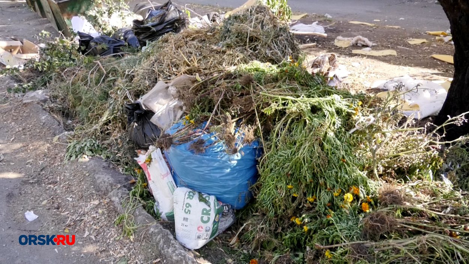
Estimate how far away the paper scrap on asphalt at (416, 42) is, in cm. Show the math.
Edge pixels: (407, 41), (427, 41)
Real span ≈ 33.5 cm
Span in the image = 427 - 407 = 20 px
Focal length ≈ 320 px
Depth = focal length × real span / span in the image = 320 × 33.5 / 20 = 536.0 cm
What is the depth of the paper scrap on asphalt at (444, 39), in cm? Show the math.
Edge pixels: (435, 39), (451, 39)
Real span ≈ 27.0 cm
Span in the image = 451 - 435 = 16 px
Depth = focal length × real span / span in the image = 320 × 27.0 / 16 = 540.0 cm
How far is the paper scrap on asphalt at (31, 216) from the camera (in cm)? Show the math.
Edge pixels: (24, 216), (38, 216)
Real span ≈ 11.1 cm
Span in the image = 38 - 24 = 14 px
Depth = focal length × real span / span in the image = 320 × 11.1 / 14 = 253.7 cm
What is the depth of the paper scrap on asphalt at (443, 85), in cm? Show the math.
Edge pixels: (431, 81), (450, 81)
Real span ≈ 20.5 cm
Span in the image = 450 - 431 = 19 px
Depth = focal length × real span / span in the image = 320 × 20.5 / 19 = 345.3 cm
